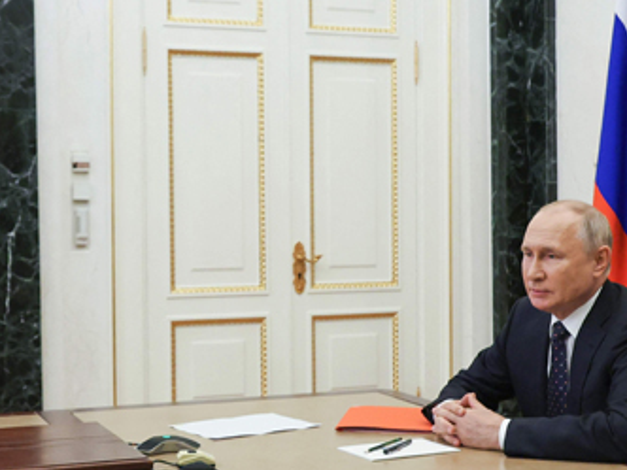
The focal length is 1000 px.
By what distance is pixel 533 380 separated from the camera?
2450 mm

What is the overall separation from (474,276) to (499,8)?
1.35 meters

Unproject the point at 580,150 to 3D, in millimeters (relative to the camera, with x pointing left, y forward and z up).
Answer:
(-1263, 4921, 402)

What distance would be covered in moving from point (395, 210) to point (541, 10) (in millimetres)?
1222

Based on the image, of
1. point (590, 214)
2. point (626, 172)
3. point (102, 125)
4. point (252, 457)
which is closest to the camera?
point (252, 457)

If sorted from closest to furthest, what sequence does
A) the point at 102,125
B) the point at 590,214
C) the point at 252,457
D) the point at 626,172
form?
the point at 252,457 → the point at 590,214 → the point at 626,172 → the point at 102,125

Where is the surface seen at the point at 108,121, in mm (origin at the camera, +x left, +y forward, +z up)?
(931, 4495, 516)

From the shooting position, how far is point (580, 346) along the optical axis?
2.33 m

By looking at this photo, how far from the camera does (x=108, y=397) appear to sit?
4.51 meters

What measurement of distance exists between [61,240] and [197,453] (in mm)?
2684

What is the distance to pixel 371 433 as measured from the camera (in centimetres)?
227

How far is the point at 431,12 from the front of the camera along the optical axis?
17.0ft

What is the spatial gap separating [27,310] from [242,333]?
1072mm

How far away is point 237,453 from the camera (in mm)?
2038

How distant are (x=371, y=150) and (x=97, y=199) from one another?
1.43m

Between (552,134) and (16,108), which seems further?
(552,134)

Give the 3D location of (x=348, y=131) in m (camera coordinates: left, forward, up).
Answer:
(-0.17, 5.04, 0.52)

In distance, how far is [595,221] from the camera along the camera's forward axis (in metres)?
2.38

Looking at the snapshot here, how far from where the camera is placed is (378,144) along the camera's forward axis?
5.10 m

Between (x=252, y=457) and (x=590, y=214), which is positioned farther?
(x=590, y=214)

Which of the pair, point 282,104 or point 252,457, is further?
point 282,104

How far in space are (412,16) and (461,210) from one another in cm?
102

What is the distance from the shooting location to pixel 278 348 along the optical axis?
4894 mm
